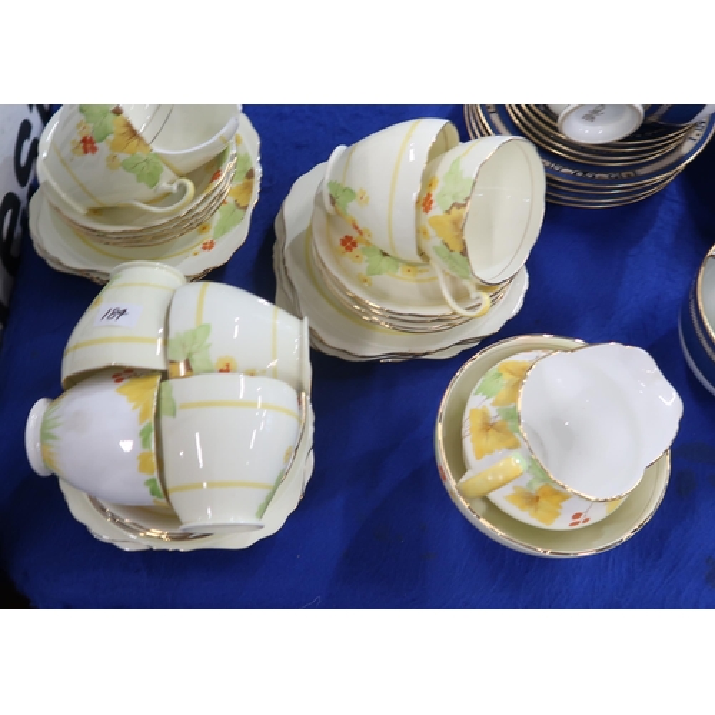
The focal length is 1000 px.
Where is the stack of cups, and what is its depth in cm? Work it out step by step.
Pixel: (178, 399)
Opposite edges: (40, 399), (309, 402)
Size in pixels = √((309 − 40)² + (402 − 399)²) = 269 px
Physical size ≈ 17.0 cm
Depth = focal length × physical size / size in pixels = 1000 × 17.0 / 269 = 63.2 cm
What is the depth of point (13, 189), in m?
0.842
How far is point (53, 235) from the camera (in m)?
0.799
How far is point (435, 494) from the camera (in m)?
0.799
